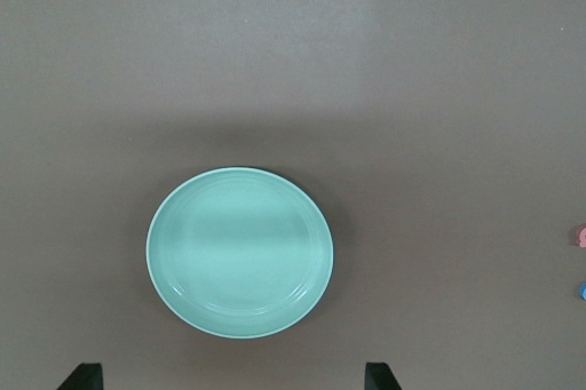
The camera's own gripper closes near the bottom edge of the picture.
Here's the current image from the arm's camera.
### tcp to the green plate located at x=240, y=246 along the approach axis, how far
32.3 cm

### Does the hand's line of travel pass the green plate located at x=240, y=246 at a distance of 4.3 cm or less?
yes

